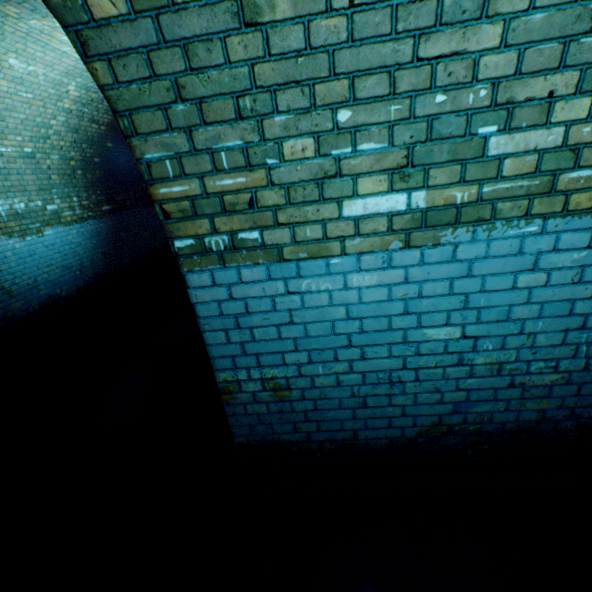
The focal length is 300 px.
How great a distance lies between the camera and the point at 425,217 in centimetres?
140

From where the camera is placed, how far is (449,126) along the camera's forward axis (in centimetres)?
123

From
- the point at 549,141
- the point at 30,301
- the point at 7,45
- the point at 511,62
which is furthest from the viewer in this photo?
the point at 30,301

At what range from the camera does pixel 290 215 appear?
4.66 feet

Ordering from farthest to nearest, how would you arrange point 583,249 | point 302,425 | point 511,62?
point 302,425 > point 583,249 > point 511,62

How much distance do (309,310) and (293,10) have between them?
1244mm

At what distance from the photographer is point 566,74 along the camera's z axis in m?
1.13

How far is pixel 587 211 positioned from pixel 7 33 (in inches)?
248

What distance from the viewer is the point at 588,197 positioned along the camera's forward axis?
1325 mm

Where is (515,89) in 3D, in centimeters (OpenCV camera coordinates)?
(86, -81, 116)

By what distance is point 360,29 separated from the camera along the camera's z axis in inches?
42.5

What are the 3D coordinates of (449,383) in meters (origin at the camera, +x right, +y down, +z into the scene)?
(0.92, 0.53, 1.78)

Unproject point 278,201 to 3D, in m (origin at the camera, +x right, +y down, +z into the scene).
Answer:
(-0.08, -0.45, 1.40)

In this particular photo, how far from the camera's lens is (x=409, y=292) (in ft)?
5.13

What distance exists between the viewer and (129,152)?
26.5 ft

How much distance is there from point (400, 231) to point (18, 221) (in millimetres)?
6725

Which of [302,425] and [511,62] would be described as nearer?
[511,62]

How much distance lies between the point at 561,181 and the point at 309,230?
3.69 feet

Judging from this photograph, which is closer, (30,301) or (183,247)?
(183,247)

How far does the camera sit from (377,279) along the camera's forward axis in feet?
5.06

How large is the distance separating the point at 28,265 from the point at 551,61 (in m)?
7.24

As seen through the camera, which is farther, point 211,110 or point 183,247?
point 183,247

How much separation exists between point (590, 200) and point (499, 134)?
541 mm
